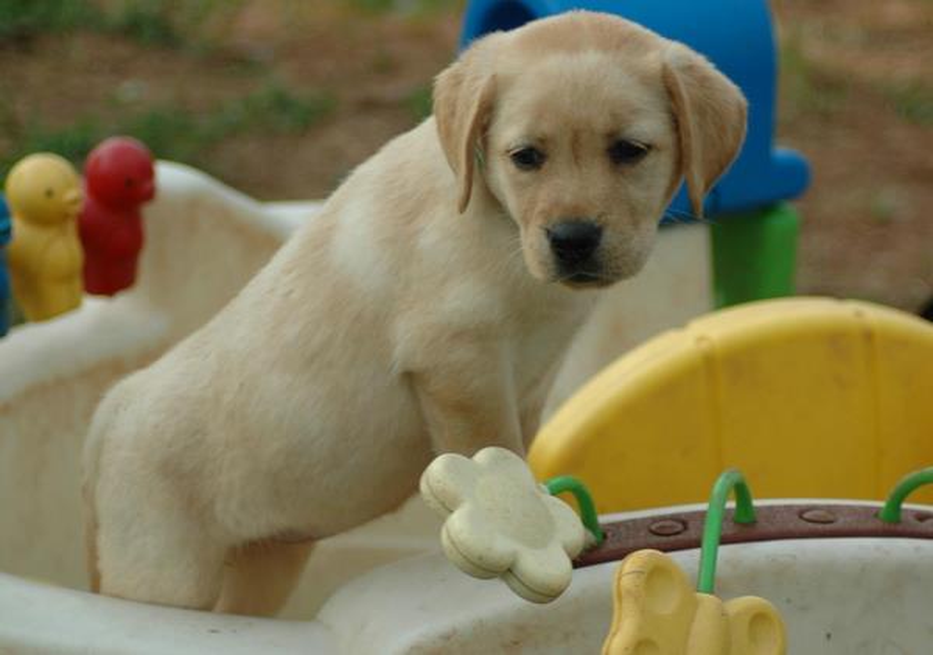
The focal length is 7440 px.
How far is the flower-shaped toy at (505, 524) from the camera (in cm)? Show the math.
Opposite edges: (433, 460), (566, 588)
Physical size ~ 8.3 cm
Size in the image = sqrt((566 - 433)**2 + (588 - 460)**2) = 185 px
Depth = focal length * physical size / size in the image = 7440 * 8.3 / 185 = 333.8 cm
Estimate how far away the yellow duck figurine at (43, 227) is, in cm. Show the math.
Opposite edges: (44, 153), (43, 321)
Physical size ~ 8.7 cm
Size in the image = sqrt((44 - 43)**2 + (321 - 153)**2) = 168 px
Depth = focal length * physical size / size in the image = 7440 * 8.7 / 168 = 385.3 cm
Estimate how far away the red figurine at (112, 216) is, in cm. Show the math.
Opposite edges: (124, 136), (107, 296)
Physical size ~ 8.4 cm
Size in the image = sqrt((124 - 107)**2 + (296 - 136)**2) = 161 px
Depth = focal length * physical size / size in the image = 7440 * 8.4 / 161 = 388.2 cm
